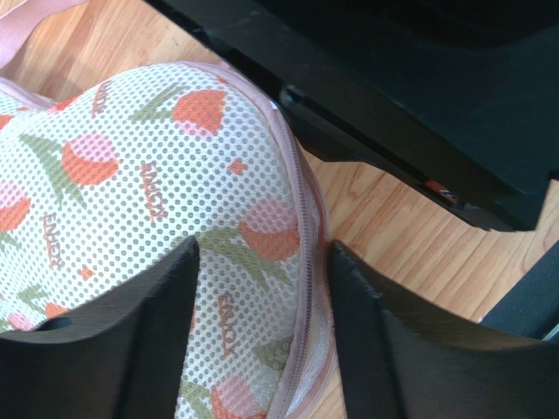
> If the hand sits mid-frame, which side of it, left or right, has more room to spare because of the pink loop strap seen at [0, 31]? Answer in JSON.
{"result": "right"}
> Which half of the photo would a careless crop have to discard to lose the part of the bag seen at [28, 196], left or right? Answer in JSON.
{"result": "left"}
